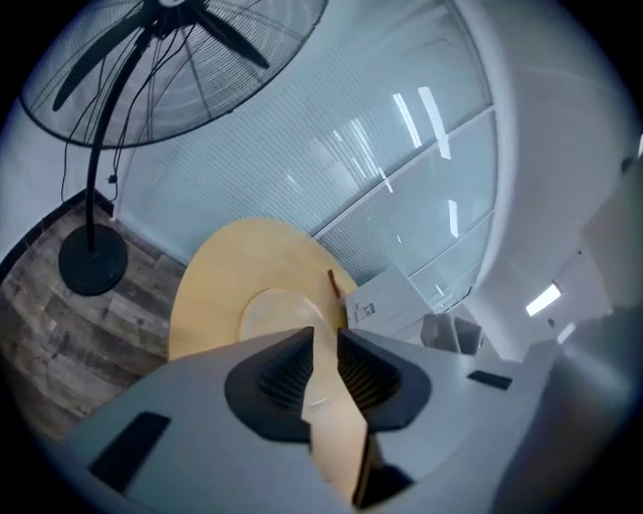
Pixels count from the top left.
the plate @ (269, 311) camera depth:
0.272 m
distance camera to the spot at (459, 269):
1.623 m
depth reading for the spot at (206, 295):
0.192 m
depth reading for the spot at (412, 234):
1.043 m
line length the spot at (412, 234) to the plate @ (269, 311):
1.131 m
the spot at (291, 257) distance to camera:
0.484 m
